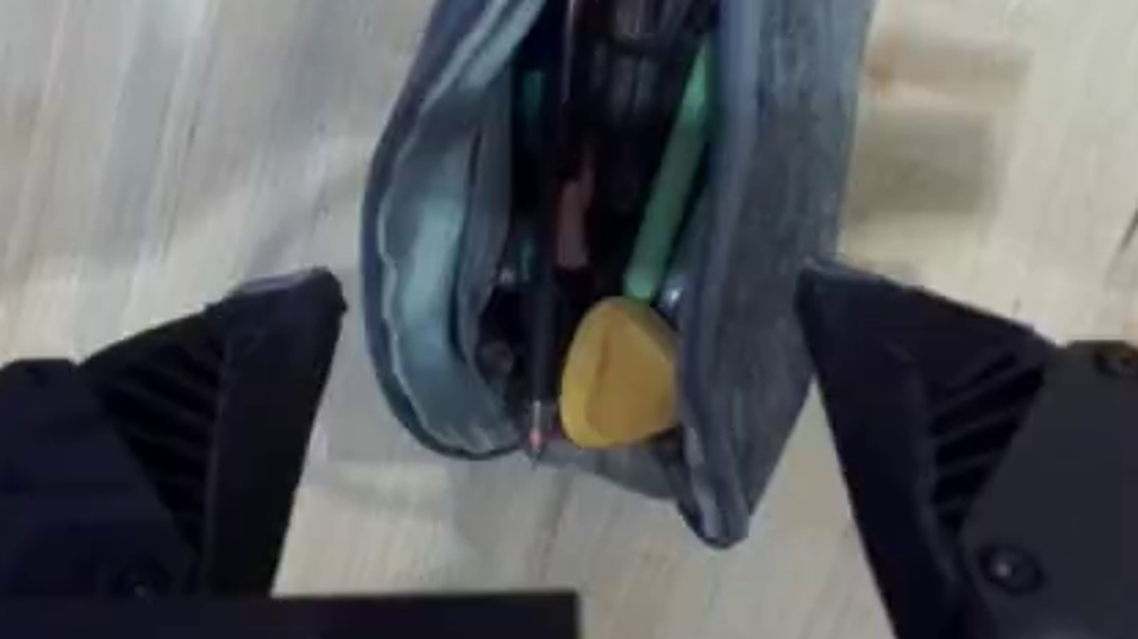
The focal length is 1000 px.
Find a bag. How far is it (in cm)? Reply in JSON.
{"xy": [771, 75], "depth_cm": 20.1}
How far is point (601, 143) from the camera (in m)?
0.263
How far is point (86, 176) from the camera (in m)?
0.310
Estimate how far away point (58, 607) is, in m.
0.119
